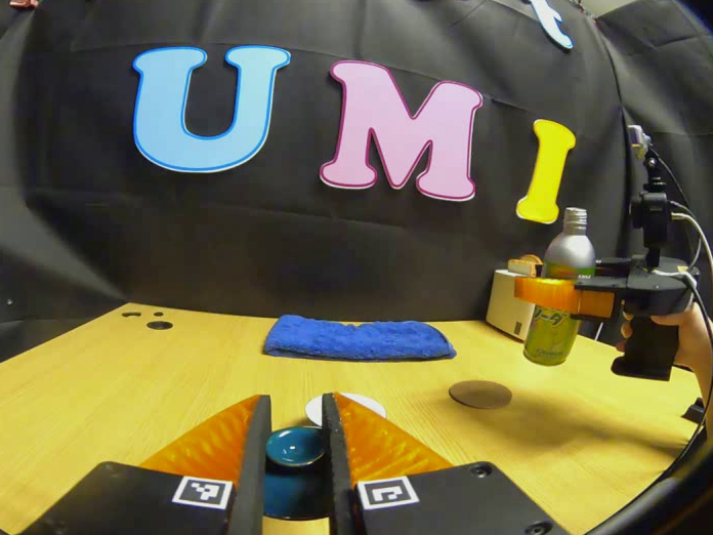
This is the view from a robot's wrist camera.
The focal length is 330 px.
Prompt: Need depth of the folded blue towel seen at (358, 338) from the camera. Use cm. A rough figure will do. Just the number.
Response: 60

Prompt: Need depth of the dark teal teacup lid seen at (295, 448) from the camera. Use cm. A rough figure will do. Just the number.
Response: 11

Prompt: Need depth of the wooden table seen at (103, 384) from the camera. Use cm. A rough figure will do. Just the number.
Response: 30

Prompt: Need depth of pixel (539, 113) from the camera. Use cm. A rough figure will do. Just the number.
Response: 73

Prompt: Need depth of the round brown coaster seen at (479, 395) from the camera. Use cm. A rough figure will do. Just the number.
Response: 43

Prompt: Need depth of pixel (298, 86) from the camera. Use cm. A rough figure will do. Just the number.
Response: 58

